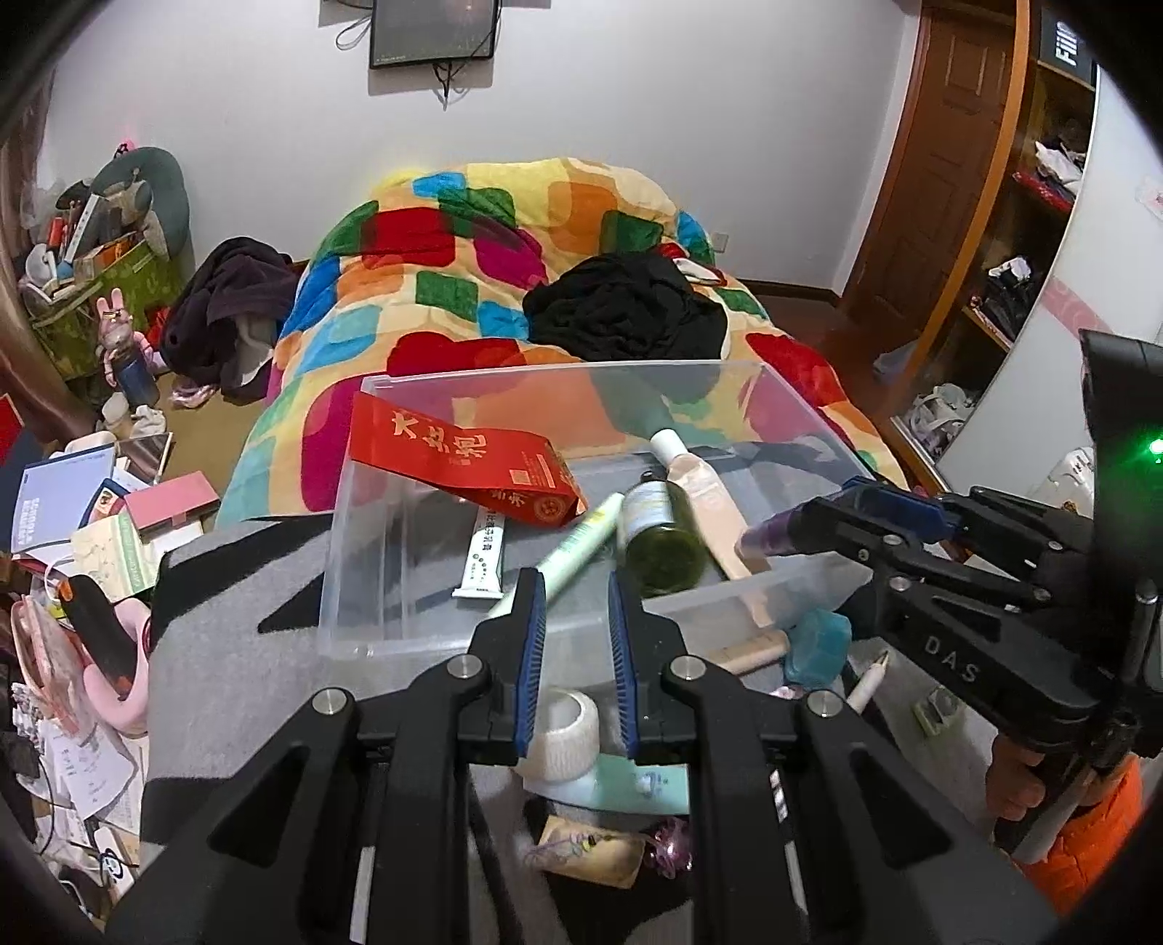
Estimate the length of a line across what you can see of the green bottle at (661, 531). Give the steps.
Physical span ≈ 3.7 cm
Edge pixels: (617, 547), (694, 521)
Span in pixels = √((694 - 617)² + (547 - 521)²) = 81 px
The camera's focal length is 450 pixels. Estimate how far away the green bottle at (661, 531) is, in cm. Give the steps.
Distance = focal length × physical span / span in pixels = 450 × 3.7 / 81 = 20.6 cm
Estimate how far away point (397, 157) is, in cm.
116.4
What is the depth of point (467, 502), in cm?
26.3
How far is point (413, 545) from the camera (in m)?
0.238
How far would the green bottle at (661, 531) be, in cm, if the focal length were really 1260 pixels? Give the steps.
Distance = focal length × physical span / span in pixels = 1260 × 3.7 / 81 = 57.6 cm
